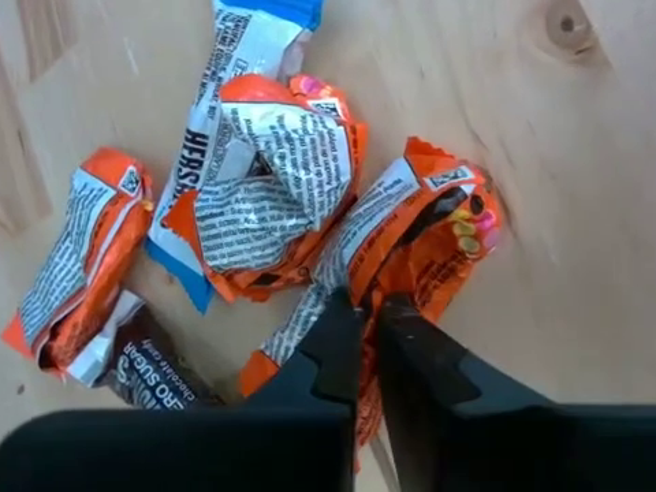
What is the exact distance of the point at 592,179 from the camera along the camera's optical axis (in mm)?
96

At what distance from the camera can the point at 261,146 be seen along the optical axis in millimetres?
96

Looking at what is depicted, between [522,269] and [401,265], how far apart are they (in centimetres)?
3.0

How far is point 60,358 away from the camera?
0.145 m

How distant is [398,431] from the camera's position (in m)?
0.081

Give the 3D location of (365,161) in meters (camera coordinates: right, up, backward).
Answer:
(0.010, 0.022, -0.116)

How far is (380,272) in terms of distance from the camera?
9.8cm

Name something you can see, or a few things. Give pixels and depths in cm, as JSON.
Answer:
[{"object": "orange-wrapped candy", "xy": [413, 224], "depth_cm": 9.4}]

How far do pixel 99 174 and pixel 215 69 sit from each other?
0.180 feet

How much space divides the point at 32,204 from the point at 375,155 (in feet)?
0.456

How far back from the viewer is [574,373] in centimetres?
9.9

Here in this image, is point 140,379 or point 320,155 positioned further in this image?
point 140,379

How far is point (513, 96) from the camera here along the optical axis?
0.101 m

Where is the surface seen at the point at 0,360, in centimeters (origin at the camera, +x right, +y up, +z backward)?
(-13.7, -4.8, -18.5)

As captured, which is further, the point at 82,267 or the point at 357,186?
the point at 82,267

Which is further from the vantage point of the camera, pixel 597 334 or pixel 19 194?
pixel 19 194

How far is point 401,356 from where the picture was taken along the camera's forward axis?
0.076 meters

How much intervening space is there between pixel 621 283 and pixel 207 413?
9.4 centimetres
